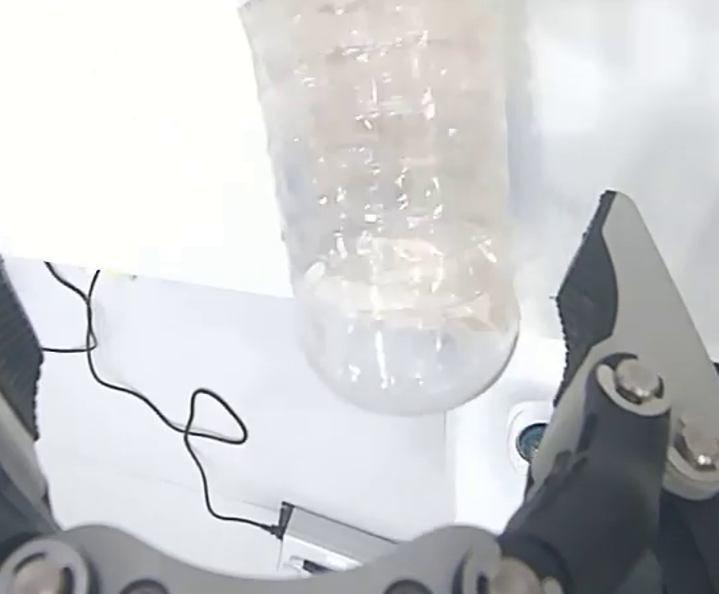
Prompt: Of point x=638, y=48 and point x=206, y=516, which sits deeper in the scene?
(A) point x=638, y=48
(B) point x=206, y=516
Response: B

Prompt: Judging by depth only, is point x=194, y=358 nearer to the viewer than point x=170, y=152?
(A) Yes
(B) No
Response: B

Prompt: What's the depth of point x=91, y=510 in this frame?
(A) 158cm
(B) 297cm
(C) 85cm
Response: A

Prompt: Estimate how far point x=188, y=480 lies from point x=194, y=358 in the physical scene.
(A) 16cm
(B) 54cm
(C) 24cm
(D) 36cm
Response: D

Prompt: What depth does the camera see point x=188, y=480 at?
(A) 567cm
(B) 1136cm
(C) 283cm
(D) 142cm
Response: D

Prompt: how far away is point x=90, y=124 from the camera in this shot
(A) 23cm
(B) 11cm
Response: A

